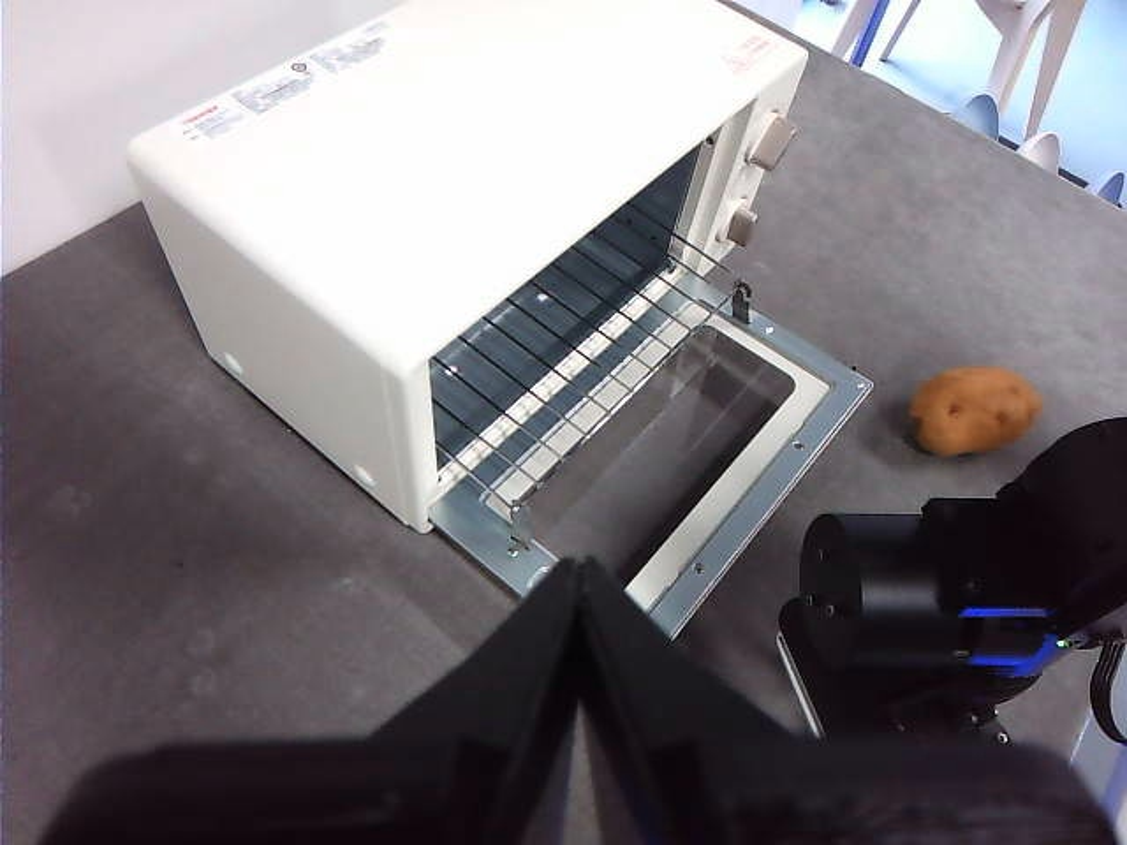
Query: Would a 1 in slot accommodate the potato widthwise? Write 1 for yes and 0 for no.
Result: 0
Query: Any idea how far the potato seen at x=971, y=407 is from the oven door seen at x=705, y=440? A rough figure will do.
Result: About 7 in
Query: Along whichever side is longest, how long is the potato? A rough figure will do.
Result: About 4 in
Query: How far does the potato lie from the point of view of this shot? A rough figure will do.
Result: About 22 in
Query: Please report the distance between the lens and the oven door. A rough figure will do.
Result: About 23 in
